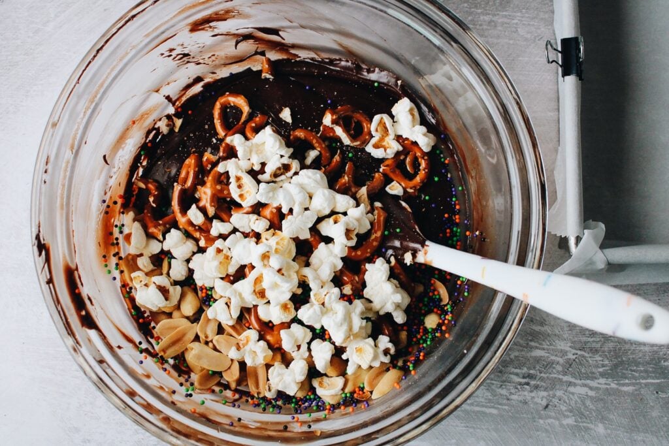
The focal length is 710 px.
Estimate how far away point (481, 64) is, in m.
0.334
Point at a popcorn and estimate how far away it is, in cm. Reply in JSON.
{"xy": [385, 291], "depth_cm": 32.6}
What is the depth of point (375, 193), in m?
0.338
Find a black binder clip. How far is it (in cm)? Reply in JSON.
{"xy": [568, 56], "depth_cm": 31.5}
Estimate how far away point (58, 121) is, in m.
0.342
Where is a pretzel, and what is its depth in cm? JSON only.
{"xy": [186, 192], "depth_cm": 34.2}
